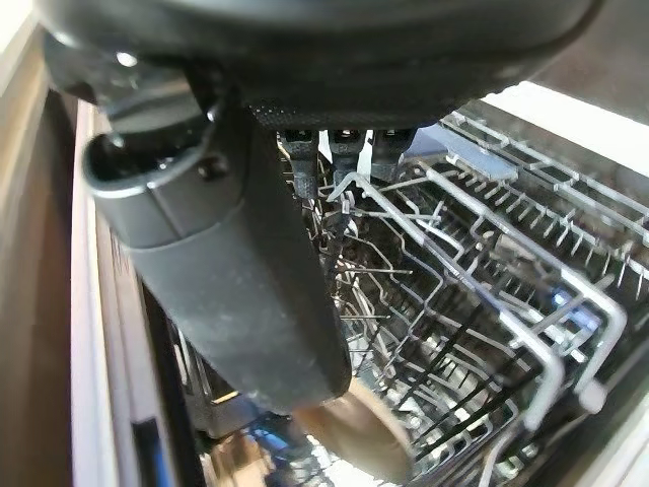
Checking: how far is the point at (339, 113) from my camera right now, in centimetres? 7.0
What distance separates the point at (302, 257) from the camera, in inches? 2.5
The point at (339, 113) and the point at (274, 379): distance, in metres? 0.066
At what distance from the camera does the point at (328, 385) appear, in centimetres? 8.3
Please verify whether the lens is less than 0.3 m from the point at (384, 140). Yes
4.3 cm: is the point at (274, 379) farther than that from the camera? Yes
